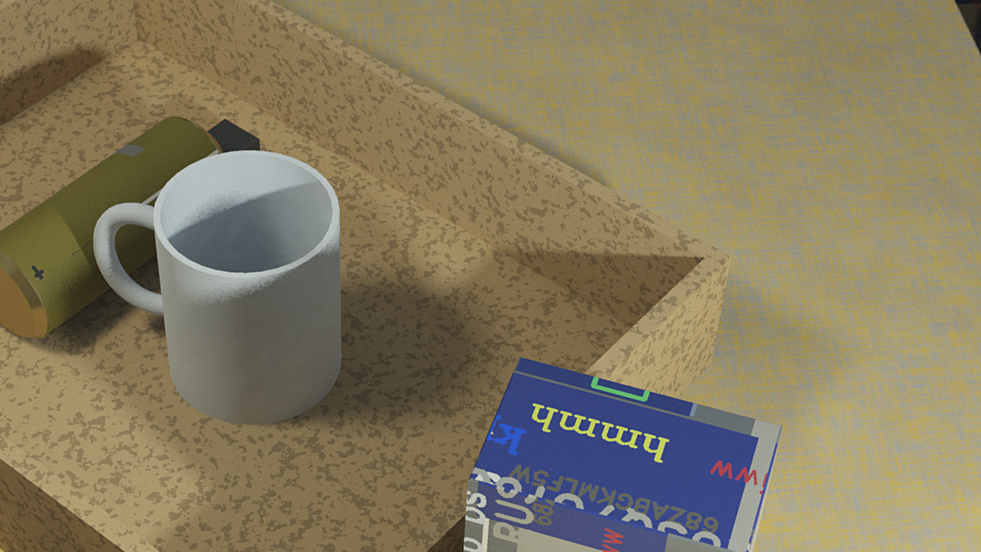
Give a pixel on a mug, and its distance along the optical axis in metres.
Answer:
(237, 319), 0.854 metres

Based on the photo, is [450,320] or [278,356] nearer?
[278,356]

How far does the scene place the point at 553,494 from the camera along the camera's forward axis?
0.675m

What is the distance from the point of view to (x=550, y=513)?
67.7cm

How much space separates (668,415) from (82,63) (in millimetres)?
504

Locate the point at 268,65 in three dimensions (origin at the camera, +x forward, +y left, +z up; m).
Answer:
(1.036, 0.119, 0.113)

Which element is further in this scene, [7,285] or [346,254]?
[346,254]

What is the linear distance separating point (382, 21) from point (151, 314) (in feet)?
0.873

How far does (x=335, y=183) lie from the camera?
3.364 ft

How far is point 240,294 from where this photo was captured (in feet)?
2.766

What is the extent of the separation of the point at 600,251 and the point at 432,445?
0.424ft

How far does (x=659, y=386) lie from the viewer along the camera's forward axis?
904mm

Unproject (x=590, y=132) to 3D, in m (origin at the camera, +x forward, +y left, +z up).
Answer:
(1.069, -0.055, 0.080)

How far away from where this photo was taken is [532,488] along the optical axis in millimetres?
677

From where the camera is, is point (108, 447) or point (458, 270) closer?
point (108, 447)

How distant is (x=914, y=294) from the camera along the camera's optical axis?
39.03 inches

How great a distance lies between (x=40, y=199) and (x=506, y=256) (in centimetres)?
24.6

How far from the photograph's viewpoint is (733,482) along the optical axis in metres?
0.683
